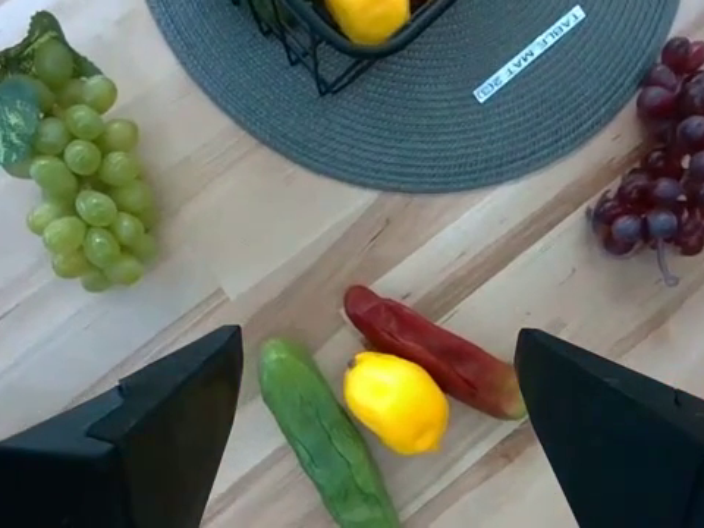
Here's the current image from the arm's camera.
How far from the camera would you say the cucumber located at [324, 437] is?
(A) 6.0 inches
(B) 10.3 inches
B
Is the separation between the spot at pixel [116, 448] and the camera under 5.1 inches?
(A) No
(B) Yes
B
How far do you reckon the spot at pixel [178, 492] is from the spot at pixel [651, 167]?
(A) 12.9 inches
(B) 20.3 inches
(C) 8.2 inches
A
